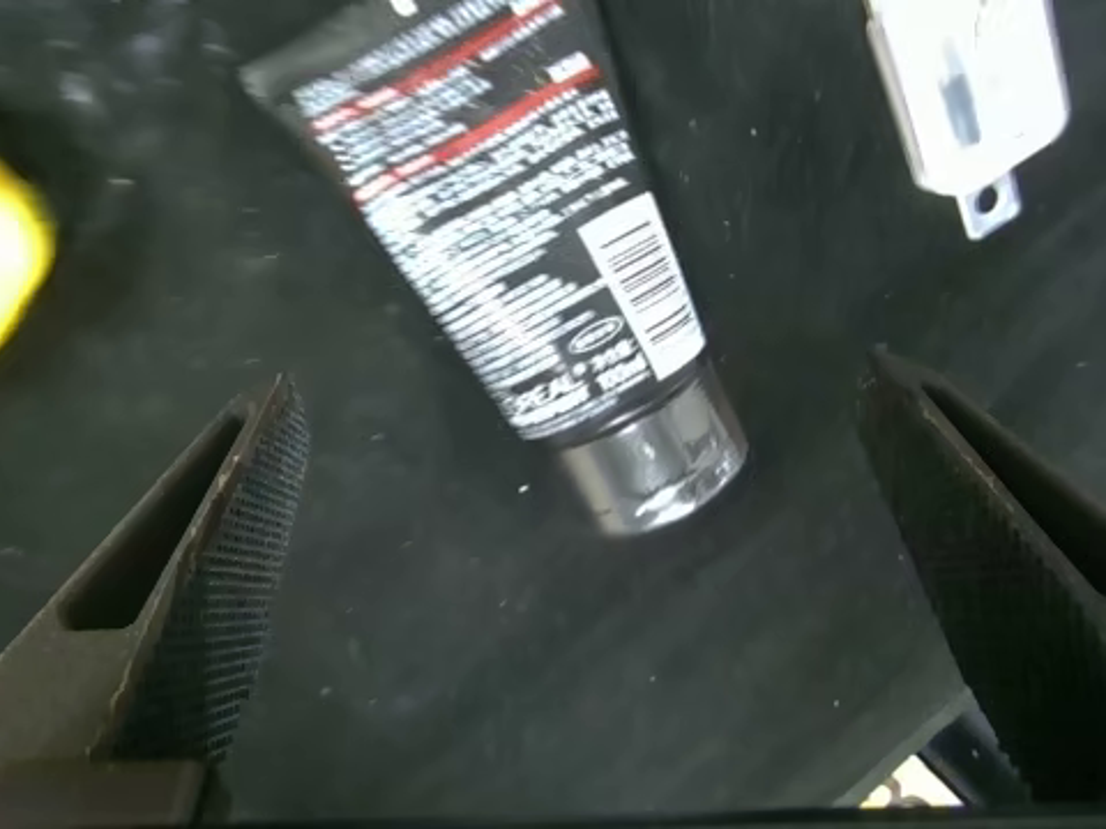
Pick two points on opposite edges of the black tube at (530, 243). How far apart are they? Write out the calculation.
Real size ≈ 5.5 cm
Edge pixels: (435, 318), (638, 159)
Apparent size = √((638 − 435)² + (318 − 159)²) = 258 px
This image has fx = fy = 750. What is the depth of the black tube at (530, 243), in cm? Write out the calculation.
Depth = focal length × real size ÷ apparent size = 750 × 5.5 ÷ 258 = 16.0 cm
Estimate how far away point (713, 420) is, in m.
0.168
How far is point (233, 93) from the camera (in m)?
0.159
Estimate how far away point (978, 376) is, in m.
0.229
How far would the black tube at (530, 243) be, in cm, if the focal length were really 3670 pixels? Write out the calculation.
Depth = focal length × real size ÷ apparent size = 3670 × 5.5 ÷ 258 = 78.2 cm
